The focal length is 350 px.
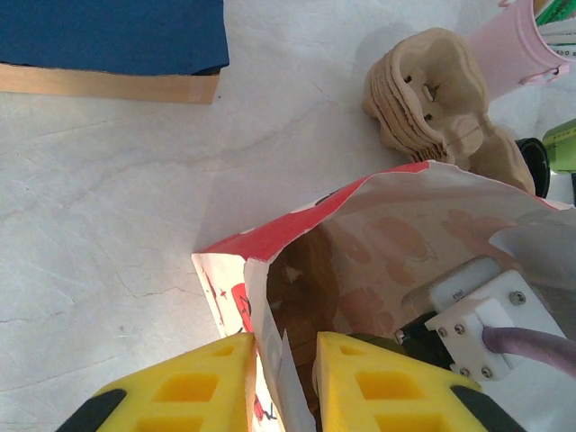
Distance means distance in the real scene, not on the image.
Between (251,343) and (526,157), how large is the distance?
48.5 centimetres

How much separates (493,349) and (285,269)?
24.1 cm

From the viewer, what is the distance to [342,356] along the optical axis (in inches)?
2.92

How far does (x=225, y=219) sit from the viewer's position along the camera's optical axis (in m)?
0.344

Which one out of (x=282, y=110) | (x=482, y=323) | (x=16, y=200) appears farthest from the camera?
(x=282, y=110)

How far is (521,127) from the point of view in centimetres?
49.2

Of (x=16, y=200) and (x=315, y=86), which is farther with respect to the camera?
(x=315, y=86)

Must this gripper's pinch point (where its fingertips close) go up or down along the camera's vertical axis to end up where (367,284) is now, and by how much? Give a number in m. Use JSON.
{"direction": "down", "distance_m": 0.024}

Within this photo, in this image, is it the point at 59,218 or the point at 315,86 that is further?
the point at 315,86

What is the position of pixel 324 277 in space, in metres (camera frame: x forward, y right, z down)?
(0.324, 0.038, 0.055)

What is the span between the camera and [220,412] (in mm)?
56

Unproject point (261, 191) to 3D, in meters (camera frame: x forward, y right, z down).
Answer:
(0.359, -0.022, -0.026)

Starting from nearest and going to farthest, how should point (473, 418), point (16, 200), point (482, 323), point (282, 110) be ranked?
point (473, 418)
point (482, 323)
point (16, 200)
point (282, 110)

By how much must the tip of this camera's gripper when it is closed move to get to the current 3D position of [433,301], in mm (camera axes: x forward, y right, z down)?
(45, 58, -2)

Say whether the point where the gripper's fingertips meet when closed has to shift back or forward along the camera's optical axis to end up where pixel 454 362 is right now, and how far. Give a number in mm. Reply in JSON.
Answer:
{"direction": "forward", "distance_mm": 32}

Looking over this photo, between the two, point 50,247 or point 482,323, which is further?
point 50,247

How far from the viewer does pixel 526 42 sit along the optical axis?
0.365 meters

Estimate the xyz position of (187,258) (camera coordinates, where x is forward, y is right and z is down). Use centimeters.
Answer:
(32.8, -8.8, 3.9)

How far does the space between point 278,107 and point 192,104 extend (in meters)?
0.090

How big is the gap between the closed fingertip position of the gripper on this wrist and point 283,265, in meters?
0.256

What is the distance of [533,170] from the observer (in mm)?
448

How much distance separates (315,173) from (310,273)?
0.113 m

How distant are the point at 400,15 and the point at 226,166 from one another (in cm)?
30.6

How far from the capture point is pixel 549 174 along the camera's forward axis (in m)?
0.445

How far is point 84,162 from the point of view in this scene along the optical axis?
30.9 cm

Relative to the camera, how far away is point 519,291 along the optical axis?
0.468 ft

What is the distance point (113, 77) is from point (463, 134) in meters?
0.317
